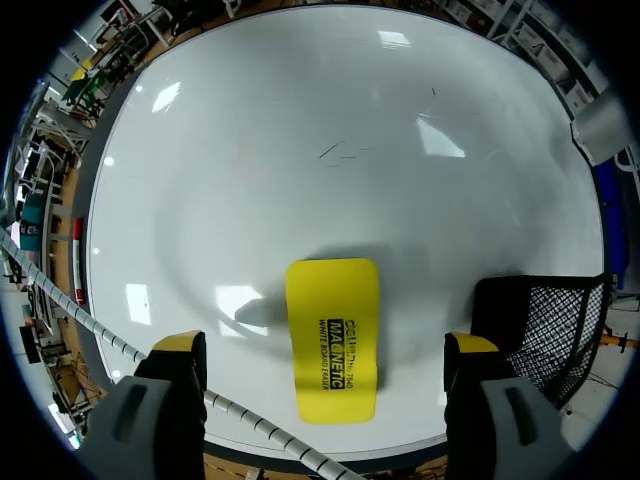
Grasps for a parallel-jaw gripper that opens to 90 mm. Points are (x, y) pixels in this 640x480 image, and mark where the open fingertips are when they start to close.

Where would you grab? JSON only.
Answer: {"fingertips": [[281, 343], [389, 340]]}

